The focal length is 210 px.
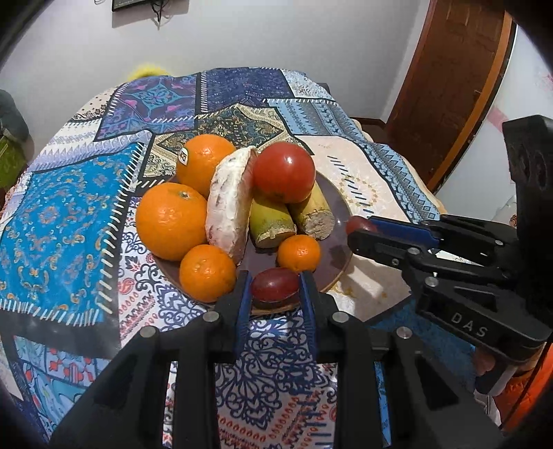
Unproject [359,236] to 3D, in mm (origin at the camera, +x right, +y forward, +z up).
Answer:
(53, 131, -9)

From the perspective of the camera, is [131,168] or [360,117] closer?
[131,168]

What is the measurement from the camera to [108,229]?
15.6 centimetres

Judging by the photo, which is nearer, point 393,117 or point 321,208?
point 321,208

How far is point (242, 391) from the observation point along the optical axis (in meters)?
0.11

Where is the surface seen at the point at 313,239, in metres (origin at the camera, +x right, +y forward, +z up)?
(0.028, 0.163, -0.013)

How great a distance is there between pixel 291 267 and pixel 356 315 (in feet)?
0.24

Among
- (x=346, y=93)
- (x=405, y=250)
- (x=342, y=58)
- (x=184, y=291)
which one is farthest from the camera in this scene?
(x=346, y=93)

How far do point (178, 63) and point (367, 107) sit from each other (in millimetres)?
1658

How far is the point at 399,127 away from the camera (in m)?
1.69

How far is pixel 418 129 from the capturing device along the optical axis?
1.49m

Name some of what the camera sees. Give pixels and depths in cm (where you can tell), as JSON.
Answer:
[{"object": "dark brown plate", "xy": [340, 221]}, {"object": "small dark red grape", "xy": [275, 284], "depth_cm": 11.3}, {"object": "red tomato", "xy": [283, 172], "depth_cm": 15.0}, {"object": "brown door", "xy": [446, 86]}, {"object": "peeled pomelo wedge", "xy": [230, 204], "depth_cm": 13.7}]

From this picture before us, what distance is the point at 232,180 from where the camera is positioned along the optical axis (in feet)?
0.47

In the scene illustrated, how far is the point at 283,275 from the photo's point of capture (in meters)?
0.12

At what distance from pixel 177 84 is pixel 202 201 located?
0.42 m

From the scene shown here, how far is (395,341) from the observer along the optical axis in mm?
61

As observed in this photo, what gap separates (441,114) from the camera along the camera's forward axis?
4.013ft

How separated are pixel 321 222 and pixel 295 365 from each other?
119 millimetres
